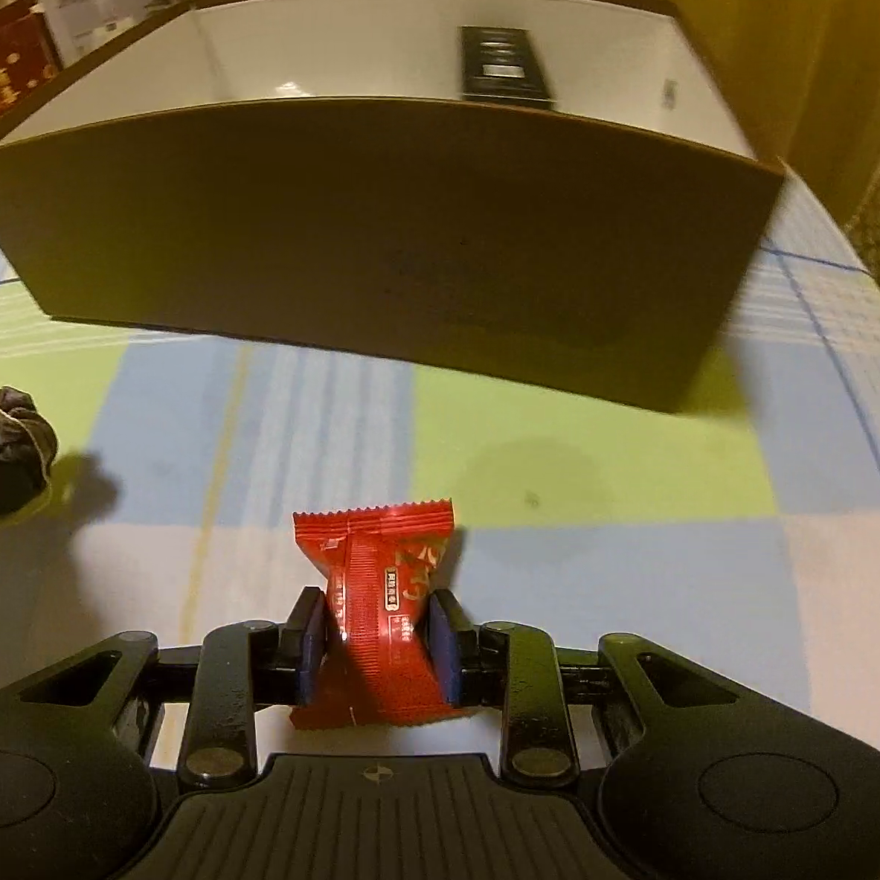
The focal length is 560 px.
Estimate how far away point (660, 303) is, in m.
0.160
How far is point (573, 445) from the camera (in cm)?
20.3
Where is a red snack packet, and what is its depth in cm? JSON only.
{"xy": [376, 556], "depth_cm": 13.9}
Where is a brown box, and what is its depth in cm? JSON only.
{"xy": [579, 251], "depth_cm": 15.5}
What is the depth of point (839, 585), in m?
0.158
